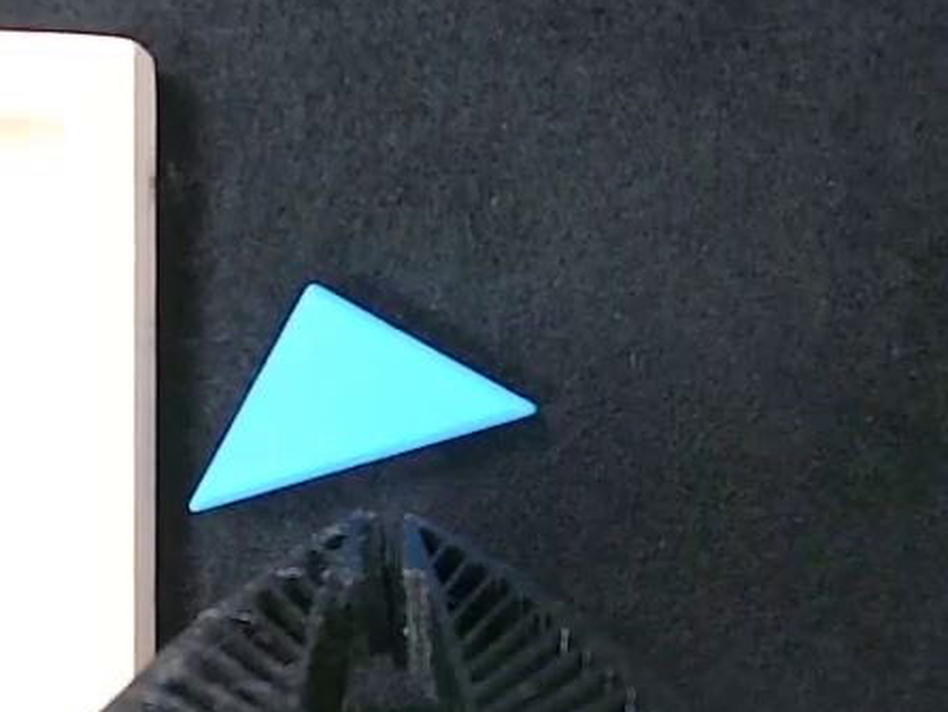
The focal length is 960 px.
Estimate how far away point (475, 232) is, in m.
0.13
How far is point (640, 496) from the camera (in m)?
0.14
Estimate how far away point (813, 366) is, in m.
0.14
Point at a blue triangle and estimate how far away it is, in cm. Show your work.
Pixel: (351, 390)
Opposite edges: (312, 284), (364, 462)
Apparent size = √((364 - 312)² + (462 - 284)²) = 185 px
Physical size ≈ 2.4 cm
Depth = focal length · physical size / apparent size = 960 · 2.4 / 185 = 12.5 cm
